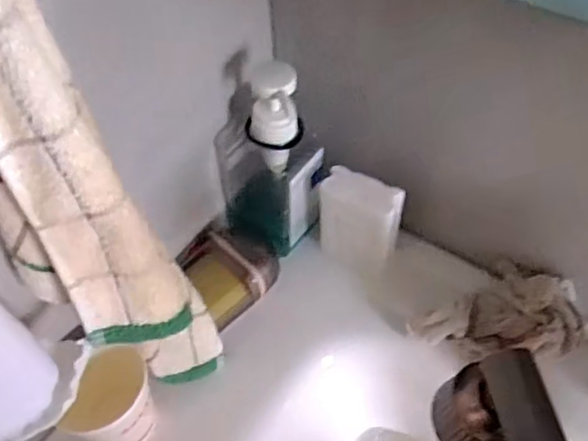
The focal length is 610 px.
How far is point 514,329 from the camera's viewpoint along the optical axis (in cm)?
51.0

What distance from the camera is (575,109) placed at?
547 mm

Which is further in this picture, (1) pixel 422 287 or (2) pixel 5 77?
(1) pixel 422 287

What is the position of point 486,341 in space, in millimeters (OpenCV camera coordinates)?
(164, 103, 519)

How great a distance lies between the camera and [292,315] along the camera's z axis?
57.7cm

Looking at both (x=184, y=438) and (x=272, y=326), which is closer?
(x=184, y=438)

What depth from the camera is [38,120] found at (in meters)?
0.260

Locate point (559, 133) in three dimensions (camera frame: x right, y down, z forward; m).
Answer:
(0.243, -0.080, 0.557)

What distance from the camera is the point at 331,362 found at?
1.906 feet

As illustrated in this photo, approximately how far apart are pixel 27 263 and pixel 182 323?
9.9 cm

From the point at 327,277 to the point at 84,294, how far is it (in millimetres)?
282

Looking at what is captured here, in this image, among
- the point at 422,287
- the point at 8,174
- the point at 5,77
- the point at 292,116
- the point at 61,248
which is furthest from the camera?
the point at 422,287

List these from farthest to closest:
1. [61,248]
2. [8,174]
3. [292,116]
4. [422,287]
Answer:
1. [422,287]
2. [292,116]
3. [61,248]
4. [8,174]

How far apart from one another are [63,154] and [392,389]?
410 mm

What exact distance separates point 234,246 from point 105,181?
0.260 m

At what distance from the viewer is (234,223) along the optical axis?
573mm

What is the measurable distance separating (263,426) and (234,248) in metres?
0.162

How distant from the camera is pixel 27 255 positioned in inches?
13.36

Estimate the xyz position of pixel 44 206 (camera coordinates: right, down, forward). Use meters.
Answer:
(-0.123, -0.007, 0.299)

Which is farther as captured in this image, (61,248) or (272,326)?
(272,326)

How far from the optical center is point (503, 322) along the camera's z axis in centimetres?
51.5

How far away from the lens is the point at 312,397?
57.0 centimetres

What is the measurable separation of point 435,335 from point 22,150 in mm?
358
